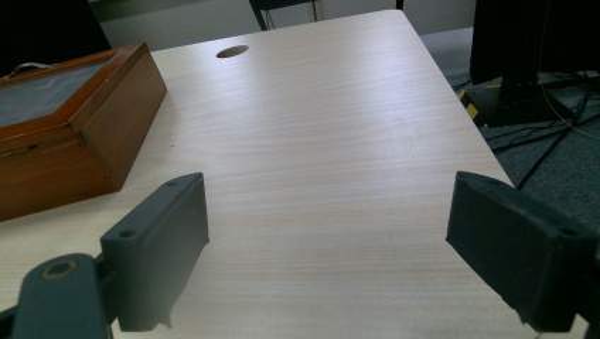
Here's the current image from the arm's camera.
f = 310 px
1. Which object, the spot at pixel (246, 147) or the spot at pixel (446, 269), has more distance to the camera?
spot at pixel (246, 147)
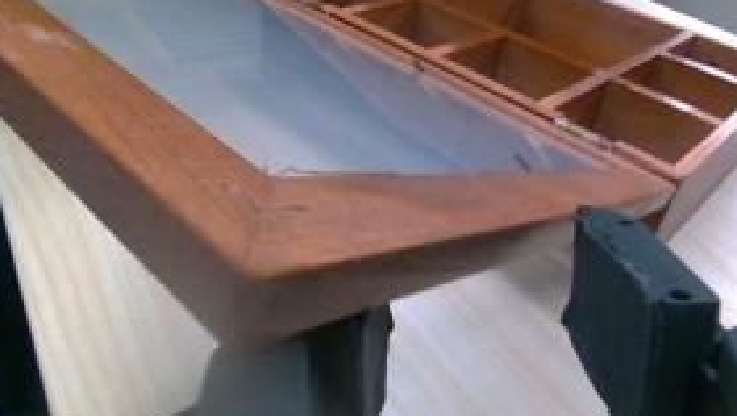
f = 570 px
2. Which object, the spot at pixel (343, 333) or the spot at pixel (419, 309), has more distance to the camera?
spot at pixel (419, 309)
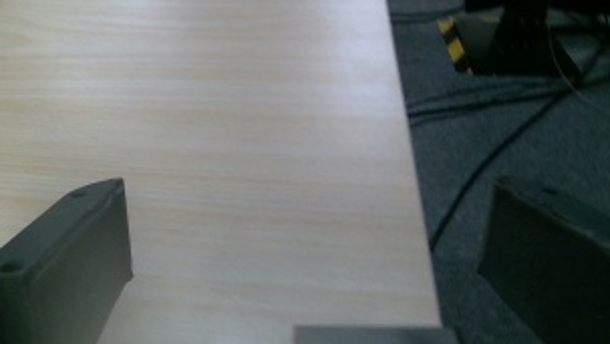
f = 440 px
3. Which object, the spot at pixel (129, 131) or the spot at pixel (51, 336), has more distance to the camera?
spot at pixel (129, 131)
